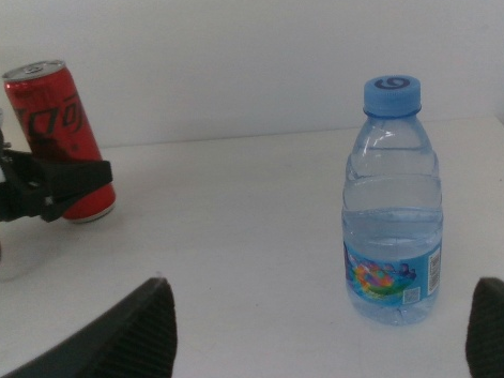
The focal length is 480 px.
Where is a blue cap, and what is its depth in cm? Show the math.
Pixel: (390, 90)
Endpoints: (364, 95), (420, 95)
Size in pixels = 420 − 364 = 56 px
Physical size ≈ 2.9 cm
Depth = focal length × physical size ÷ size in pixels = 480 × 2.9 ÷ 56 = 24.9 cm
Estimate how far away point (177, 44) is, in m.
0.588
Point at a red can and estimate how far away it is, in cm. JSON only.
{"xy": [41, 89], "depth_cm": 41.5}
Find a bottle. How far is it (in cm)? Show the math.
Pixel: (393, 215)
Endpoints: (344, 203), (441, 197)
Size in pixels = √((441 − 344)² + (203 − 197)²) = 97 px
Physical size ≈ 5.8 cm
Depth = focal length × physical size ÷ size in pixels = 480 × 5.8 ÷ 97 = 28.7 cm
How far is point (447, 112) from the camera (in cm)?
62.1
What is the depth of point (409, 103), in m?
0.251
